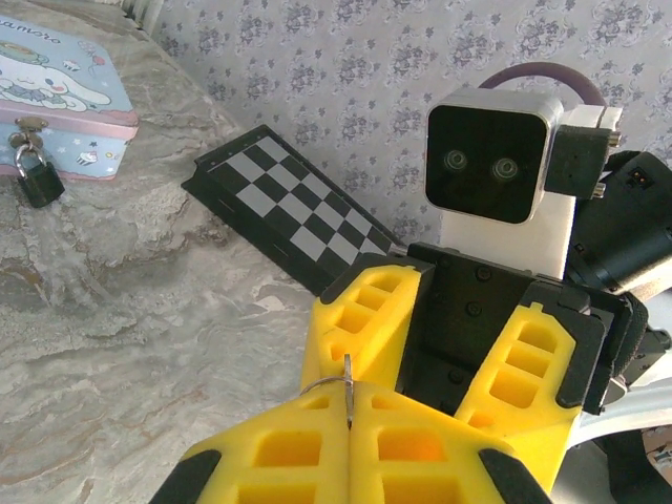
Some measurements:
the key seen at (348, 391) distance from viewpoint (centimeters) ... 8.5
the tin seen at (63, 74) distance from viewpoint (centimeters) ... 37.0
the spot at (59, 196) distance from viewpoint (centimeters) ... 37.6
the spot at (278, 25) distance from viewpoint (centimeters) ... 64.6
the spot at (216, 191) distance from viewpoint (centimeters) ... 47.1
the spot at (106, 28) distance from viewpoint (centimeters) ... 59.2
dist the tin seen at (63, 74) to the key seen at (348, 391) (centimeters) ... 42.7
